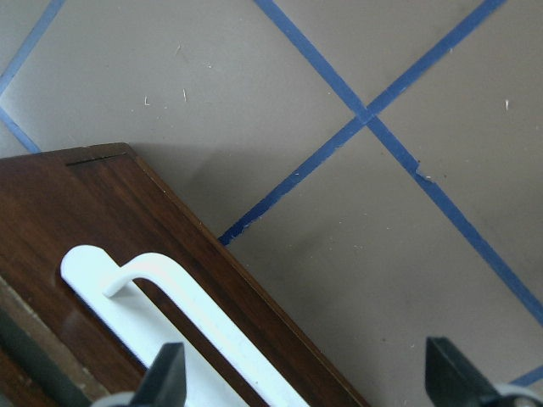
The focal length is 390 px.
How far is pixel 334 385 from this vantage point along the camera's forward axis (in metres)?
0.32

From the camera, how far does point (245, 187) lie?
0.33 metres

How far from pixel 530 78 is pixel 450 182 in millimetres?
86

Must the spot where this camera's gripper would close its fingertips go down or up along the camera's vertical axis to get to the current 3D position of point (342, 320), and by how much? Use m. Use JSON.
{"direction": "down", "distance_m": 0.042}

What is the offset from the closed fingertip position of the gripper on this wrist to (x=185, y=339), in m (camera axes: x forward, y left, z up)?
(0.038, 0.057, -0.010)

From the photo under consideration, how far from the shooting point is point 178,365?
0.14 m

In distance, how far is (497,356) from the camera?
1.025 ft

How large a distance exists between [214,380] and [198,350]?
0.02m

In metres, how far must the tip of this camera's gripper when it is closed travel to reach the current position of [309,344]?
0.19

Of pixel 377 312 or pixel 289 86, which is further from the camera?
pixel 377 312

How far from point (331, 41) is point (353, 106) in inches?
1.95

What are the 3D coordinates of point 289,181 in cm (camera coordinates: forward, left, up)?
(31.6, -1.1, 1.5)

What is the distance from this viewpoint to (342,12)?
27.9 centimetres

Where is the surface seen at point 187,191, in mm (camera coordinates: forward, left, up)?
(338, 76, 8)

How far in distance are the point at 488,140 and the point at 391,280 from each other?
12.8cm

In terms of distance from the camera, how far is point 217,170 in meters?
0.33

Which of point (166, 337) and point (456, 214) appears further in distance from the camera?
point (456, 214)

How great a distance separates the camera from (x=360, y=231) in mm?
314

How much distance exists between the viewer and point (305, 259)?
12.95 inches

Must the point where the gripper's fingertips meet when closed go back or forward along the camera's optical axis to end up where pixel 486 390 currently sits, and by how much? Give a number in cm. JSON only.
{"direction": "back", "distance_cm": 5.0}

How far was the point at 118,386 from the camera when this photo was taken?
15.8 centimetres

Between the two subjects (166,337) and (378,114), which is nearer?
(166,337)

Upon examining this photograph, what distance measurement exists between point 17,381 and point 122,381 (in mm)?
39

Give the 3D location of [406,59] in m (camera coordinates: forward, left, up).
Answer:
(0.277, -0.092, 0.100)

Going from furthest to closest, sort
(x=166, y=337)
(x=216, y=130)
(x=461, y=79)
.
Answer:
(x=216, y=130) > (x=461, y=79) > (x=166, y=337)

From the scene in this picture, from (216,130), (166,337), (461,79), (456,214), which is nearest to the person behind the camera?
(166,337)

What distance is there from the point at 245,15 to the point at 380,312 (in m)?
0.26
